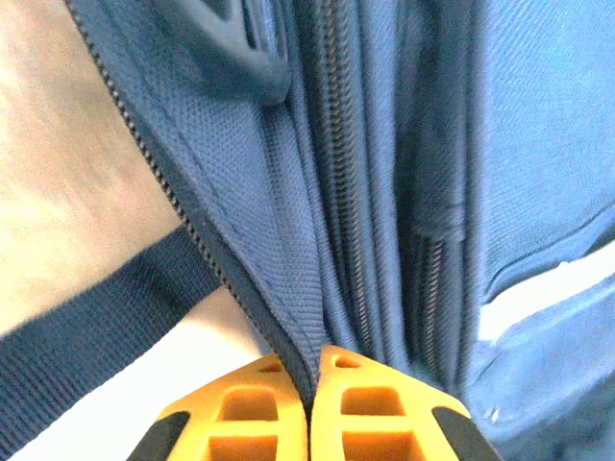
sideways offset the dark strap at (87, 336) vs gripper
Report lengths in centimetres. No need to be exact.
Left 5 cm.
